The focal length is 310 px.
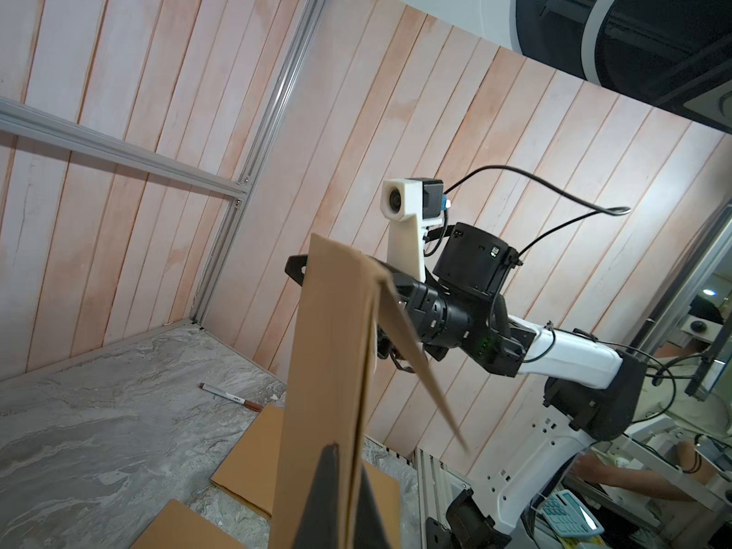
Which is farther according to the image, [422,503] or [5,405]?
[422,503]

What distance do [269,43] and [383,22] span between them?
0.286 metres

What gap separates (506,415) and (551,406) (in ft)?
1.126

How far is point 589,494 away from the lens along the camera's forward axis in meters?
1.127

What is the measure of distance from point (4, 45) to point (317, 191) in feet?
1.902

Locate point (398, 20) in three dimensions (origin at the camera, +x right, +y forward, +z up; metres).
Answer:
(0.075, 0.771, 0.580)

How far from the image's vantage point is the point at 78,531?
12.61 inches

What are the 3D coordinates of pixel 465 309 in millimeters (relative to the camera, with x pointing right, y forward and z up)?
(101, 328, -35)

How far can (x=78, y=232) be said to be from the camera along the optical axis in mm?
468

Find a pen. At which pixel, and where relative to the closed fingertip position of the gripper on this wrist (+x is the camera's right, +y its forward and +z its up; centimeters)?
(231, 397), offset (-28.0, 53.2, -19.3)

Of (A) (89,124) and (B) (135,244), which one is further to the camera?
(B) (135,244)

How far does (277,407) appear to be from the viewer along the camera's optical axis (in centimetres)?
67.6

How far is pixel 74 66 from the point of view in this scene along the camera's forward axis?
384mm

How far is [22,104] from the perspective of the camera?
1.120 feet

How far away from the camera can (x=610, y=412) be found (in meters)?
0.461

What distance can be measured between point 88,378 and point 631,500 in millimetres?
1667

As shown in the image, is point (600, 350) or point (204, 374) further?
point (204, 374)

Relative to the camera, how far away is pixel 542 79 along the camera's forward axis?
75.4 cm
